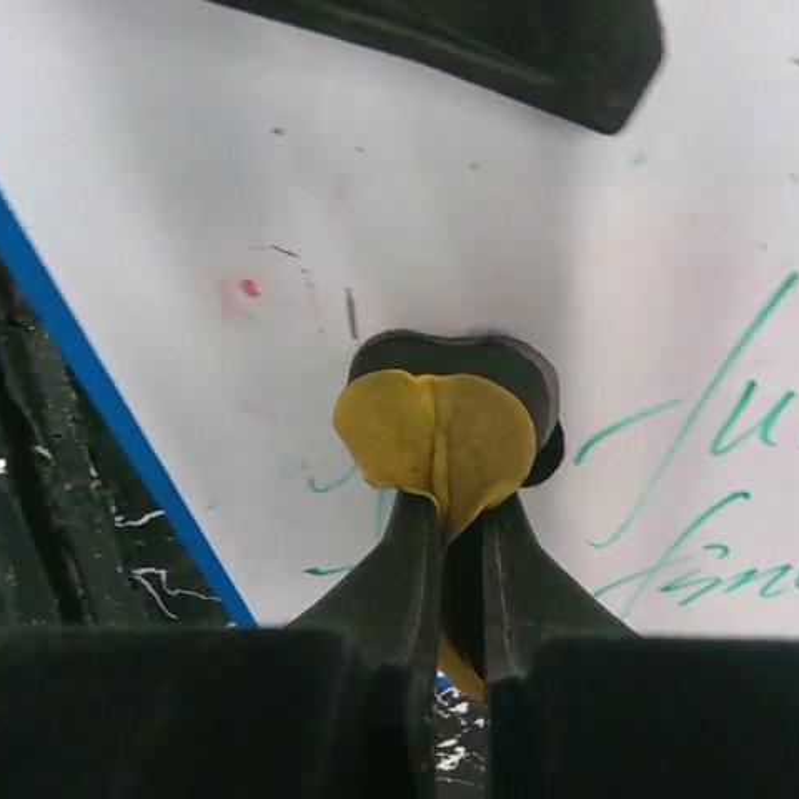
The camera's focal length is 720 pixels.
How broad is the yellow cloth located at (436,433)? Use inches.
1.2
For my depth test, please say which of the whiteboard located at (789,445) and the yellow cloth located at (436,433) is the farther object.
whiteboard
